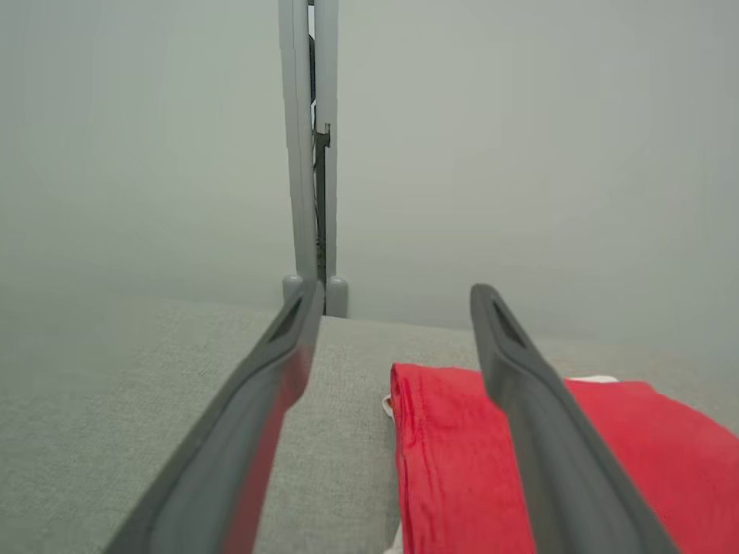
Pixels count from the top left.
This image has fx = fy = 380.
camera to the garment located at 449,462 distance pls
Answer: 19.5 cm.
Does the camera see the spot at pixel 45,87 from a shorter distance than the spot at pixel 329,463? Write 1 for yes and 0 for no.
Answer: 0
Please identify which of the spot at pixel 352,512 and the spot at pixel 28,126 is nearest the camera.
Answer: The spot at pixel 352,512.
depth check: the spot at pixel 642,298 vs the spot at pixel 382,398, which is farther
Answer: The spot at pixel 642,298.
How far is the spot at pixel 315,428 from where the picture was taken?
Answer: 26.5 cm.
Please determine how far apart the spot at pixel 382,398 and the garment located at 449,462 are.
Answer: 10.4 cm.
